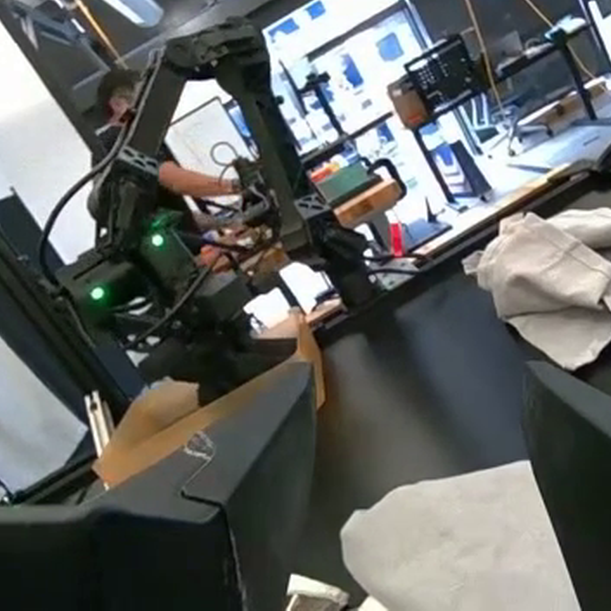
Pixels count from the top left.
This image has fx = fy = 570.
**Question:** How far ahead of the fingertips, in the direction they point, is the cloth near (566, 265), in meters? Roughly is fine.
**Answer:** ~0.36 m

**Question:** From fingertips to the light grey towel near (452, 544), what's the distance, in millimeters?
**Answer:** ~221 mm

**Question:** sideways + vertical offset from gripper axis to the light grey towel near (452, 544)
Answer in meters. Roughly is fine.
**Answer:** Right: 0.03 m, down: 0.17 m

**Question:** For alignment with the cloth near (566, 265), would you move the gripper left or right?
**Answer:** Right

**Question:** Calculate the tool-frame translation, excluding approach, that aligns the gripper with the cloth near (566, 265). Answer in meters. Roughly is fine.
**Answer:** Right: 0.15 m, down: 0.09 m

